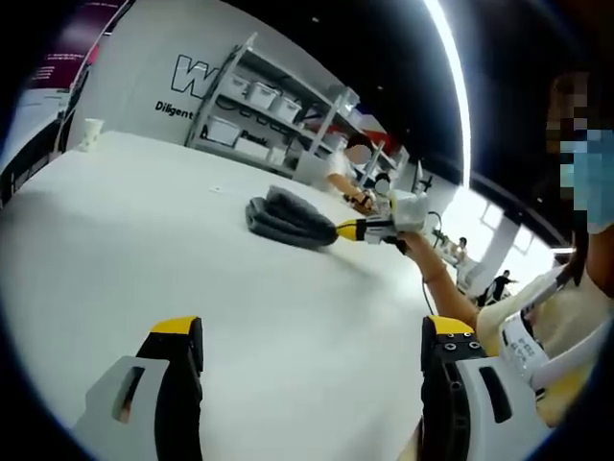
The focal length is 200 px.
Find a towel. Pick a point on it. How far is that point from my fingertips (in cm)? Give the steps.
Where the fingertips would meet: at (306, 309), depth ≈ 12.4 cm
Towel: at (283, 216), depth ≈ 39.1 cm
Forward = object depth - fingertip depth = 39.1 - 12.4 = 26.7 cm
Right of the fingertips ≈ -5.0 cm
Down from the fingertips ≈ -7.8 cm
Distance = sqrt(forward^2 + right^2 + down^2) = sqrt(26.7^2 + (-5.0)^2 + (-7.8)^2) = 28.3 cm
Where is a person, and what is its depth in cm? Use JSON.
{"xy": [339, 167], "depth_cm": 158.0}
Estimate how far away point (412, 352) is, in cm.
23.3
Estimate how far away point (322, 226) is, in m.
0.435
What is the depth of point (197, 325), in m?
0.091
